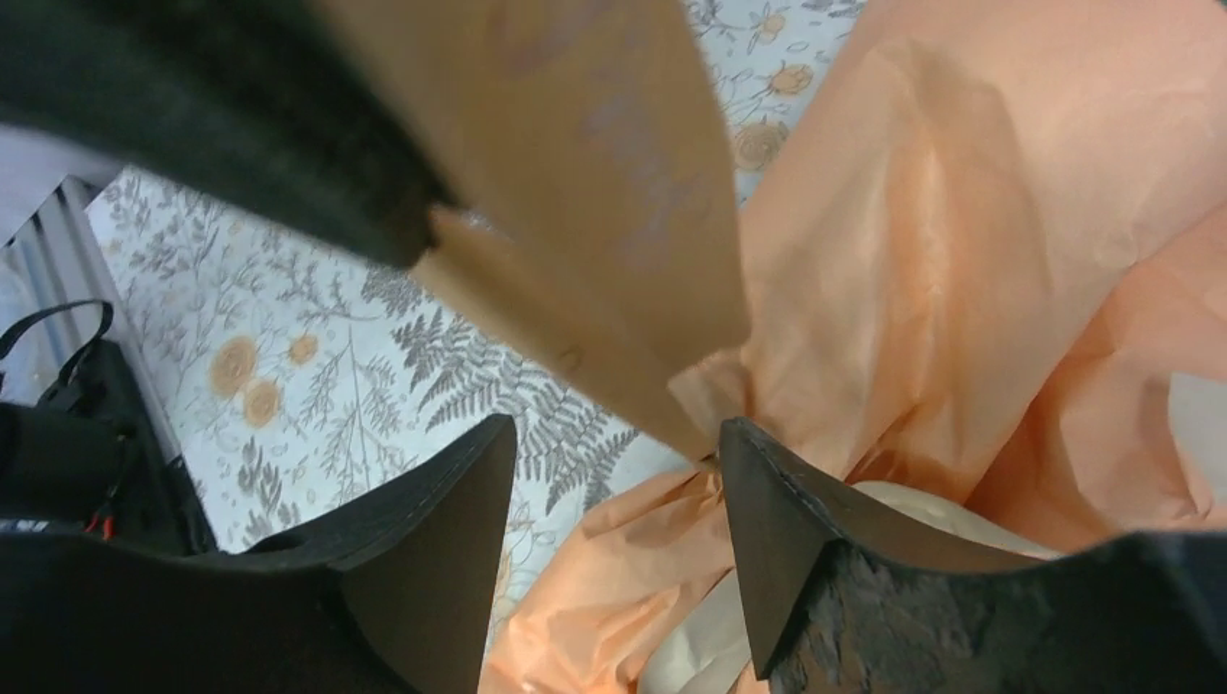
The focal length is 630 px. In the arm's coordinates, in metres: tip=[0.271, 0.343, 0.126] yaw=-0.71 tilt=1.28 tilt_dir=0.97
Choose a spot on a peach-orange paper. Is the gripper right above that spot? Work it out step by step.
Peach-orange paper: pixel (986, 213)
Where the gripper would land: (683, 475)
Error right in the image ~ 0.088 m
Error up in the image ~ 0.042 m
Image right, in the arm's axes = (cos(yaw), sin(yaw)) = (cos(-0.71), sin(-0.71)) = (0.758, -0.652)
Image up, in the arm's axes = (-sin(yaw), cos(yaw)) = (0.652, 0.758)
Move = error right * image right + error up * image up = 0.088 * (0.758, -0.652) + 0.042 * (0.652, 0.758) = (0.094, -0.026) m
Target = tip + move = (0.271, 0.343) + (0.094, -0.026) = (0.365, 0.317) m
Length of the move = sqrt(0.094**2 + (-0.026)**2) = 0.098 m
Lined up (within 0.02 m)? 0.098 >= 0.02, so no
